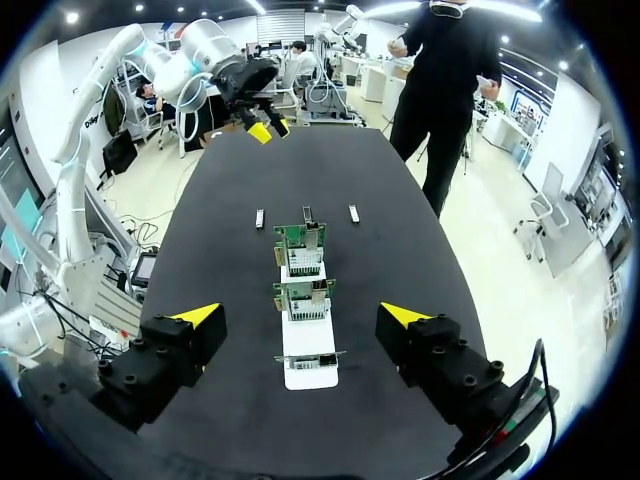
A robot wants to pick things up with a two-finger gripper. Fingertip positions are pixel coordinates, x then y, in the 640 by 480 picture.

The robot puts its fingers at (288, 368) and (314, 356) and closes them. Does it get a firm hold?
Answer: No

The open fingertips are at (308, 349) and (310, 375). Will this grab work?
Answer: Yes

